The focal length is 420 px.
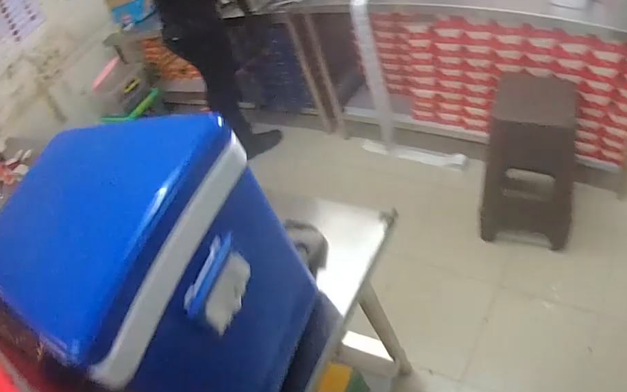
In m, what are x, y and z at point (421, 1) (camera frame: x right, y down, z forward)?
(0.375, -0.775, 1.496)

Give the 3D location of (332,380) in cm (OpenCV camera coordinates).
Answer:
(3.3, 47.2, 101.5)

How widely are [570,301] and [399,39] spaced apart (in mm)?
1299

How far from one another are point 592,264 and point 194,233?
1.45 metres

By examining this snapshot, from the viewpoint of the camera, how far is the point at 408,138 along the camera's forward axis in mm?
1971

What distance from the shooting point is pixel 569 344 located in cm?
118.1

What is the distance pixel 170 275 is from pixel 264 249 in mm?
156

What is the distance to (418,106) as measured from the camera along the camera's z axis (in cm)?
185.8

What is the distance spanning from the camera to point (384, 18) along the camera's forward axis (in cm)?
174.6

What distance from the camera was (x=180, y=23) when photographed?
185.5 cm

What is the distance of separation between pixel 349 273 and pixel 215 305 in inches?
14.09

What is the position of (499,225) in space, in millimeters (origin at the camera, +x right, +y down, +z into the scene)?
(693, 104, 1469)

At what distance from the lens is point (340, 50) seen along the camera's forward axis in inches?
76.57

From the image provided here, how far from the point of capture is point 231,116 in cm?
235.1

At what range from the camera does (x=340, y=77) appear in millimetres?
2043

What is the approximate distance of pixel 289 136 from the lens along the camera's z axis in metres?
2.42

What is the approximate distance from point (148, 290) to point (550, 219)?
4.541ft
